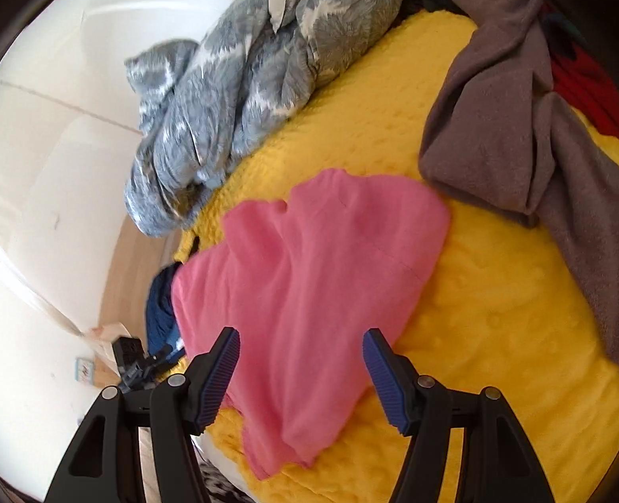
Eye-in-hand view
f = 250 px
> Estimate the real-world distance between the surface at (503, 318) and the surface at (161, 312). [centimetres]
65.6 centimetres
> Range to the surface at (504, 273), in centimetres?
10.6 centimetres
> Does the gap between the lens and the surface at (383, 263) exceed 30 centimetres? Answer yes or no.
no
> Find the distance between the surface at (451, 124) and the camera. [centimetres]
13.0 centimetres
> depth from camera for the surface at (503, 318)
[centimetres]
10.0 centimetres
> whether the surface at (161, 312) is farther from the viewer than the surface at (129, 157)
Answer yes or no.
no
> Tell me the distance from the viewpoint to the surface at (413, 295). [centimetres]
13.6 centimetres
